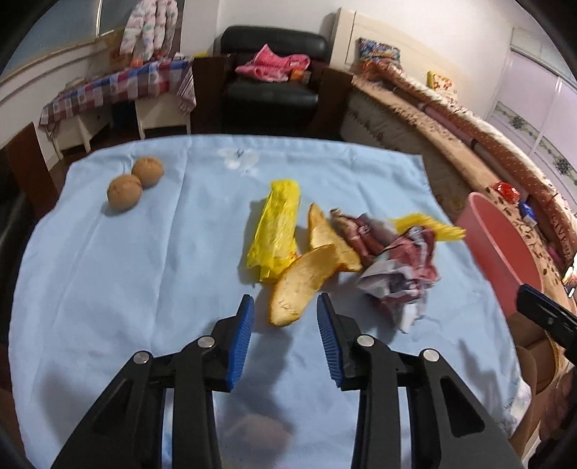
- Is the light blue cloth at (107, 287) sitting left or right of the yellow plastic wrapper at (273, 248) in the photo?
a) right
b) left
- b)
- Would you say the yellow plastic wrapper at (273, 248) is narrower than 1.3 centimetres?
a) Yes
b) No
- b)
